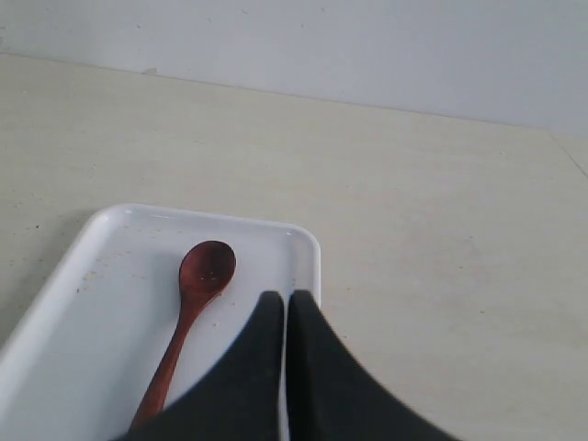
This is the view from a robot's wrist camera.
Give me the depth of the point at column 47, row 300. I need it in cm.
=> 32.0
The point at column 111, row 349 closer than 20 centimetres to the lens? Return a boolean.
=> false
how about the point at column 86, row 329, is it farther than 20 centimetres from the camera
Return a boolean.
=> true
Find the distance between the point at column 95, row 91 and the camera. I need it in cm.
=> 61.7
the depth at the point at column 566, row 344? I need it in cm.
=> 36.1
